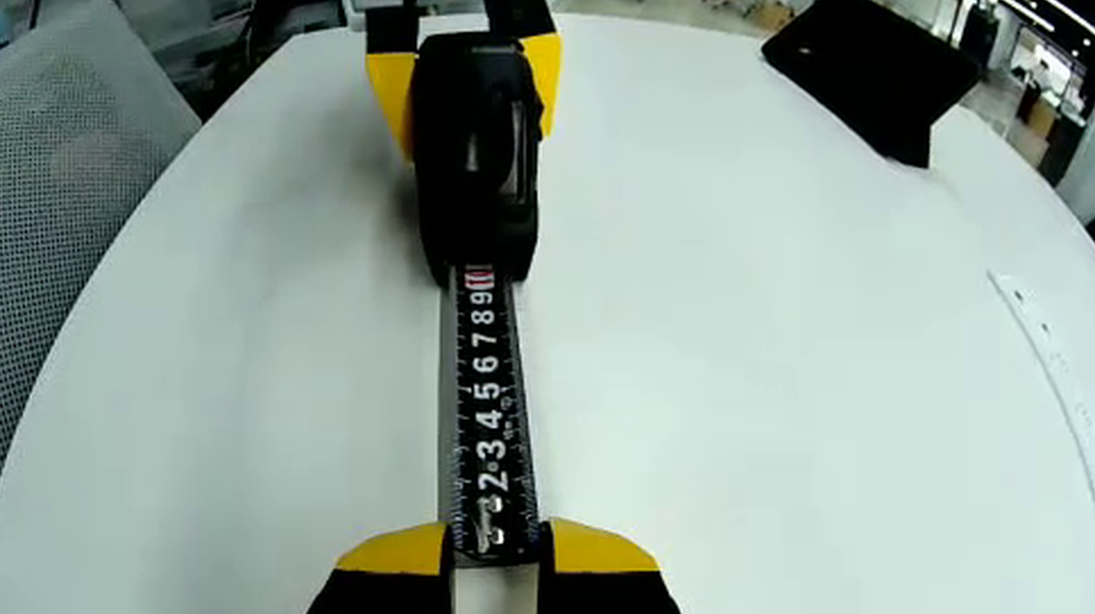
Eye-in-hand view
How far away from the viewer does the black tape measure near (495, 519) sit in millimeters? Answer in a sentence.
=> From where the picture was taken, the black tape measure near (495, 519) is about 117 mm away.
The black tape measure near (495, 519) — how wide is it in reality in millimeters? Answer in a sentence.
=> The black tape measure near (495, 519) is approximately 21 mm in width.
